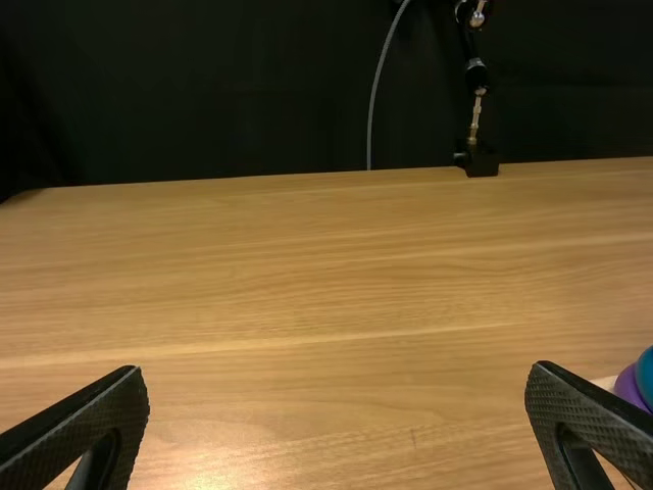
Q1. Range to the surface at x=371, y=408?
A1. 25.7 cm.

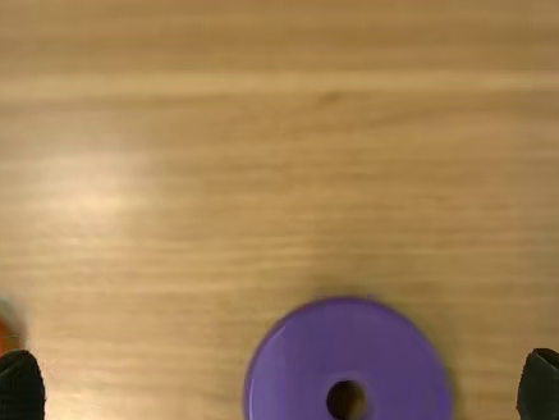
Q2. Range to the surface at x=221, y=405?
A2. 20.0 cm.

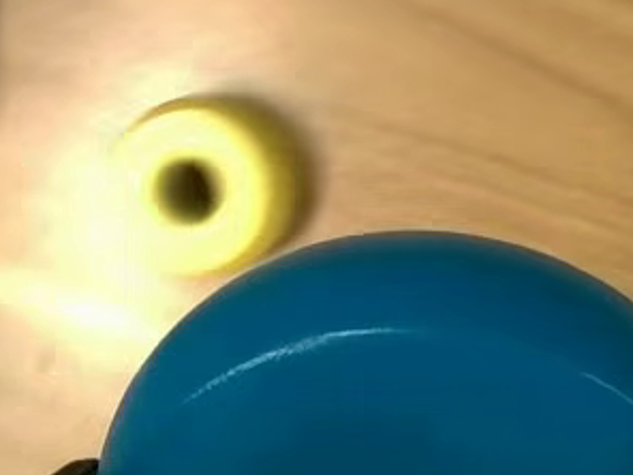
Q3. Range to the surface at x=146, y=60?
A3. 24.6 cm.

